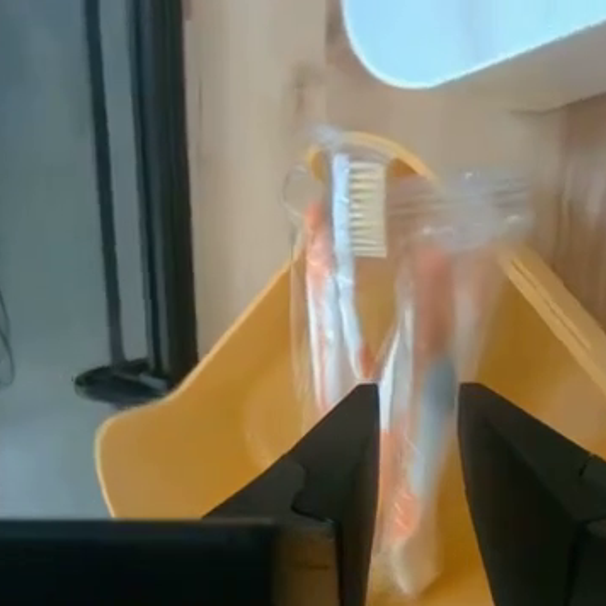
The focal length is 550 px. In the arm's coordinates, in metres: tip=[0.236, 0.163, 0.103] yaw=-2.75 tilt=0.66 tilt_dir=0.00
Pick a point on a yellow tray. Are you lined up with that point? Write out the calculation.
Yellow tray: at (186, 448)
Where the gripper would land, going straight down: (584, 337)
Error right in the picture ≈ -0.157 m
Error up in the picture ≈ -0.058 m
Picture right, in the arm's axes = (cos(yaw), sin(yaw)) = (cos(-2.75), sin(-2.75)) = (-0.924, -0.382)
Picture up, in the arm's axes = (-sin(yaw), cos(yaw)) = (0.382, -0.924)
Move = error right · picture right + error up · picture up = -0.157 · (-0.924, -0.382) + (-0.058) · (0.382, -0.924) = (0.123, 0.114) m
Target = tip + move = (0.236, 0.163) + (0.123, 0.114) = (0.359, 0.277) m
Distance to move = √(0.123² + 0.114²) = 0.168 m
Lined up (within 0.02 m)? 0.168 ≥ 0.02, so no
